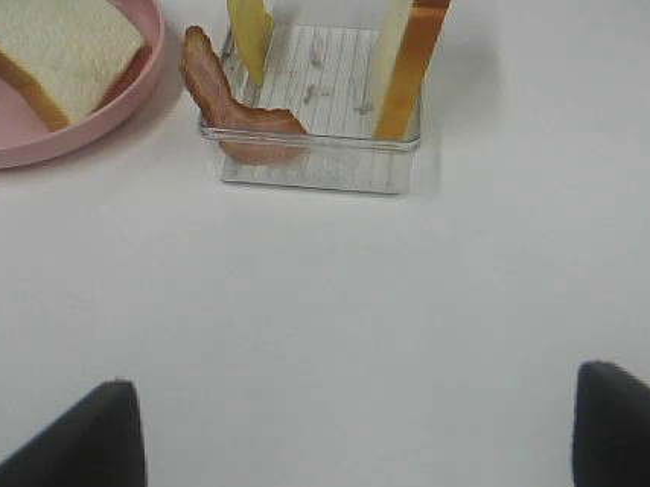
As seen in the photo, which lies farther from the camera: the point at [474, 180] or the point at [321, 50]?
The point at [321, 50].
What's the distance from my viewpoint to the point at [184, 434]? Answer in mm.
377 millimeters.
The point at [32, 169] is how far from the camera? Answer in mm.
492 millimeters.
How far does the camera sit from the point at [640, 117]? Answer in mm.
518 millimeters.
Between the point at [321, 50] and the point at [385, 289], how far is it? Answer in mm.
223 millimeters.
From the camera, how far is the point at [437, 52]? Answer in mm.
567 millimeters.
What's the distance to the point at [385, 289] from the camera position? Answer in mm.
429 millimeters.
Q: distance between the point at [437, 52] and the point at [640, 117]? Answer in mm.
152 millimeters.
